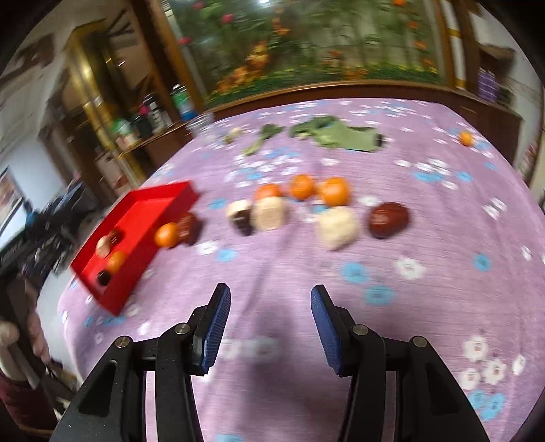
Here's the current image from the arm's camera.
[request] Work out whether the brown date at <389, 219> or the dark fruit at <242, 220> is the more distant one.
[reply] dark fruit
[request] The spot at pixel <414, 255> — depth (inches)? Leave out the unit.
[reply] 6
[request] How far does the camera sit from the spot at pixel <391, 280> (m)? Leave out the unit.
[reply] 0.15
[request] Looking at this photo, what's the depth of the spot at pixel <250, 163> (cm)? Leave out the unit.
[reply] 37
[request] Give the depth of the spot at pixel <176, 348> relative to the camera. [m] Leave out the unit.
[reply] 0.06
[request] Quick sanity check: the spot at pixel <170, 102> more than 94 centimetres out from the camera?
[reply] Yes
